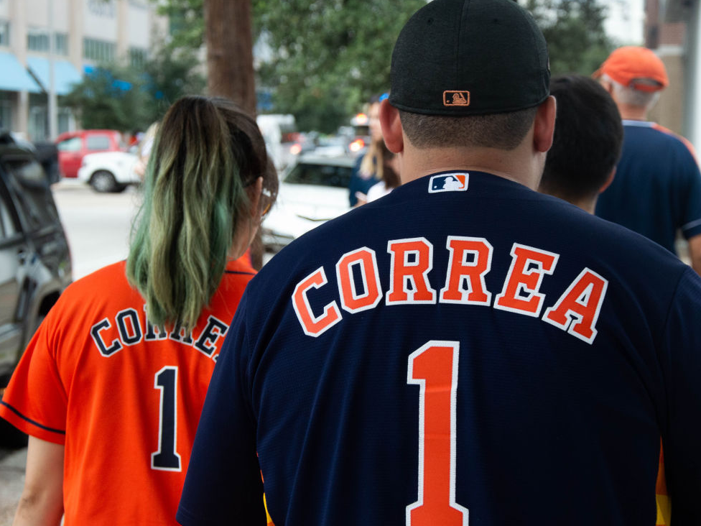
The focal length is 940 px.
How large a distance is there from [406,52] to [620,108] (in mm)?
3177

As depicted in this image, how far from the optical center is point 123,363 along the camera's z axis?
2110mm

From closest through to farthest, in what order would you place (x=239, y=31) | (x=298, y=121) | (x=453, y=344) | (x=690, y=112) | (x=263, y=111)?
(x=453, y=344) → (x=239, y=31) → (x=690, y=112) → (x=263, y=111) → (x=298, y=121)

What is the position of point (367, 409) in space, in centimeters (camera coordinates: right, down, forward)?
(3, 22, 141)

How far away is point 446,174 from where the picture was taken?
1.49 m

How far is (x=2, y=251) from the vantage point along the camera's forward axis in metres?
5.98

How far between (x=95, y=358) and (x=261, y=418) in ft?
2.40

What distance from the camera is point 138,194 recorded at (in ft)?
8.05

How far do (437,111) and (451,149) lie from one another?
7cm

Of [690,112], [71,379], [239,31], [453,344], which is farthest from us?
[690,112]

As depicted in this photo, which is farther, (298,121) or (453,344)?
(298,121)

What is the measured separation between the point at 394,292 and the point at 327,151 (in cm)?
4212

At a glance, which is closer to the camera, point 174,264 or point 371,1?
point 174,264

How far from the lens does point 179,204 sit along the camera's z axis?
2.18m

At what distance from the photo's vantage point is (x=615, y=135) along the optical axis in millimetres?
2933

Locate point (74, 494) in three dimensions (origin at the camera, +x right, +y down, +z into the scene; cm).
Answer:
(-63, 53, 213)

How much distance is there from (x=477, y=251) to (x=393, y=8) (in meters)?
19.1

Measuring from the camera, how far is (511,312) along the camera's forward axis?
138 centimetres

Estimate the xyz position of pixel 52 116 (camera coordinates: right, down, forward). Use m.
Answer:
(-12.41, -6.11, 38.58)

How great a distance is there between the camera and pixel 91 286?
7.08 feet

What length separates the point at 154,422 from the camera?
212 centimetres

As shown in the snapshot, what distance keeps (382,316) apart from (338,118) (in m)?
60.2

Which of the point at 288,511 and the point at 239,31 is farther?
the point at 239,31
